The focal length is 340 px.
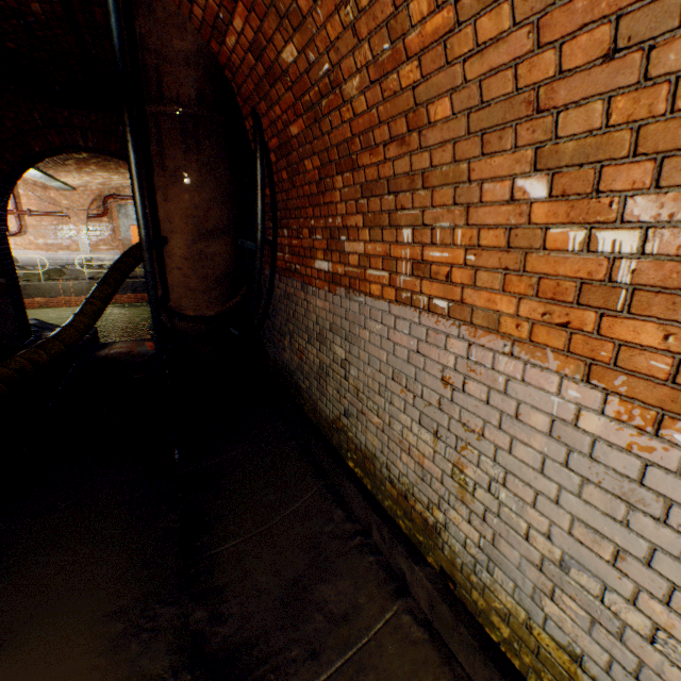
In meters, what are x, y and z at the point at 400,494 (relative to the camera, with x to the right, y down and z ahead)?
(0.44, 1.12, 2.48)

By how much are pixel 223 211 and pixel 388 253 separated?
80.7 inches

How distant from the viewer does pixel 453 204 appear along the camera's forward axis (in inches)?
64.6

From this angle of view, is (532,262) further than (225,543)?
No

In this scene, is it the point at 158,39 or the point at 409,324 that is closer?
the point at 409,324

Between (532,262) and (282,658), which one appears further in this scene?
(282,658)

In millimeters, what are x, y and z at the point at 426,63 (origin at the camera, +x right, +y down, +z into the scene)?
(378, -1223, 1503)

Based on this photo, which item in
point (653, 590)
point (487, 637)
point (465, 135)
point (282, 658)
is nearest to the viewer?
point (653, 590)

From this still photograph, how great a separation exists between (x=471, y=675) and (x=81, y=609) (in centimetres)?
281

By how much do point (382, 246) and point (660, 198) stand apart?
4.70ft

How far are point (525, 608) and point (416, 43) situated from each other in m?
2.65

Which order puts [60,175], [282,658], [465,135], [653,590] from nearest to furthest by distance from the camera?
[653,590] → [465,135] → [282,658] → [60,175]

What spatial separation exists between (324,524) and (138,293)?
19064mm

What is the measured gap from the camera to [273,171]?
3.59m

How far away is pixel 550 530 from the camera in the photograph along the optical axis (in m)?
1.47

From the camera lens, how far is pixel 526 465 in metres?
1.53

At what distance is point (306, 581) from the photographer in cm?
260

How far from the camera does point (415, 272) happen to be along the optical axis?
1997 mm

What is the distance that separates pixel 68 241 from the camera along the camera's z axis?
1809cm

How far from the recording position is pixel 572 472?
135 centimetres

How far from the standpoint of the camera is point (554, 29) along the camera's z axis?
3.50ft

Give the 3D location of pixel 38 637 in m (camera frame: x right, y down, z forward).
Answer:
(-2.14, 2.11, 2.41)

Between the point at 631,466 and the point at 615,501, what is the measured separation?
6.3 inches
